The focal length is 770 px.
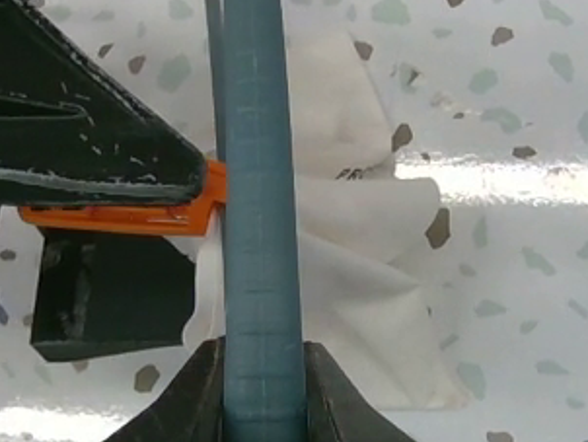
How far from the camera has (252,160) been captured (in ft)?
0.39

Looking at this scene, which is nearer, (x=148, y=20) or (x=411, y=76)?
(x=411, y=76)

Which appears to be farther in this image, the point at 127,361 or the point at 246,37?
the point at 127,361

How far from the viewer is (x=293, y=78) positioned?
15.65 inches

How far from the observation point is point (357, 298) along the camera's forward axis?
1.201 ft

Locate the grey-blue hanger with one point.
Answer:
(256, 137)

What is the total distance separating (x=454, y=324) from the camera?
1.207 feet

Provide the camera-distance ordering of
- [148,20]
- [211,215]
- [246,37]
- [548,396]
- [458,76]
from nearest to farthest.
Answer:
[246,37], [211,215], [548,396], [458,76], [148,20]

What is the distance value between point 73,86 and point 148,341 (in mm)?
105

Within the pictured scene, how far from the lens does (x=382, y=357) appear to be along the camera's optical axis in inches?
14.45

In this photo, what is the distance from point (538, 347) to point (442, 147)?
106 mm

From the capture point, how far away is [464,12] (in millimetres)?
385

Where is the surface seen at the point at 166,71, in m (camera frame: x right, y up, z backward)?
(-0.068, 0.079, -0.411)

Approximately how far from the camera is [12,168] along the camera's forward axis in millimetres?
181

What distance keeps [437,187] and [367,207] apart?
35mm

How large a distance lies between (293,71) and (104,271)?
0.554 feet

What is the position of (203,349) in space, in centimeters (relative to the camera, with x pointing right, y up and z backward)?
(-1.6, -2.3, -13.4)

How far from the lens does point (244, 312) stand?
0.11 m
